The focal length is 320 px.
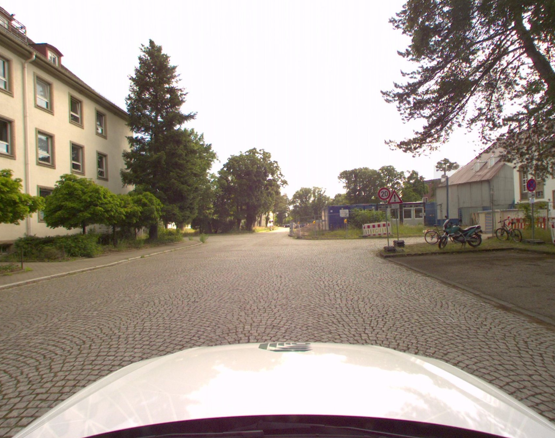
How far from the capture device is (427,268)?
1000 centimetres

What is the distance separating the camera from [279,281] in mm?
8313

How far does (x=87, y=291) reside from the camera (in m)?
7.73

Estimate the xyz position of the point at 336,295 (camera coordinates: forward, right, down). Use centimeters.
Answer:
(657, 124, 157)

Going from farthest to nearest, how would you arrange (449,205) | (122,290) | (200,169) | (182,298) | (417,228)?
(200,169) > (449,205) > (417,228) > (122,290) > (182,298)

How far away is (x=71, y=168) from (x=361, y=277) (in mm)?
22456

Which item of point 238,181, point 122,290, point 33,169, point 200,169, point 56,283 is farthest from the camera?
point 238,181

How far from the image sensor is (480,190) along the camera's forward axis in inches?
2282

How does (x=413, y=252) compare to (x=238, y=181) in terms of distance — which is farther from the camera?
(x=238, y=181)

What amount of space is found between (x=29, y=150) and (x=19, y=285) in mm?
13003

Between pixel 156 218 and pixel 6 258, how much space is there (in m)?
8.98

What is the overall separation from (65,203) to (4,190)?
236 inches

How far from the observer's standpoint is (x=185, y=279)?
28.6ft

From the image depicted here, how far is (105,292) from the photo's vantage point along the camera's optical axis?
296 inches

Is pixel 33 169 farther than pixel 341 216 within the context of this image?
No

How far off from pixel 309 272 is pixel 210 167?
47076mm

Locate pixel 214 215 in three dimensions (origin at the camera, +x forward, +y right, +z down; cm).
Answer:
(6248, -1243, -60)

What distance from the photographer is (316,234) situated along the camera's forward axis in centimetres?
3164

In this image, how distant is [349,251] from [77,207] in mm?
14476

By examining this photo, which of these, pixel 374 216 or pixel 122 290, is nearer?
pixel 122 290

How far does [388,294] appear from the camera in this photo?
21.6ft

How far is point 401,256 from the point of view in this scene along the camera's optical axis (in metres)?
13.5

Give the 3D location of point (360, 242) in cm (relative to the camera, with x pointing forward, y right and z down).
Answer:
(2158, 571, 156)
